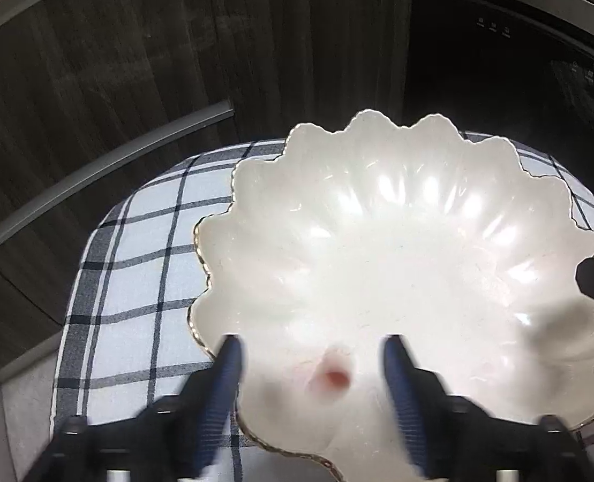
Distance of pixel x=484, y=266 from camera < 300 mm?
yes
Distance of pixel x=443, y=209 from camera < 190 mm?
no
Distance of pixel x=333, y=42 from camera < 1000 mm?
yes
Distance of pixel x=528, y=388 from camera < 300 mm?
yes
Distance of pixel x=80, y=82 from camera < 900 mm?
yes
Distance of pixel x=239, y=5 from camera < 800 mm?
yes
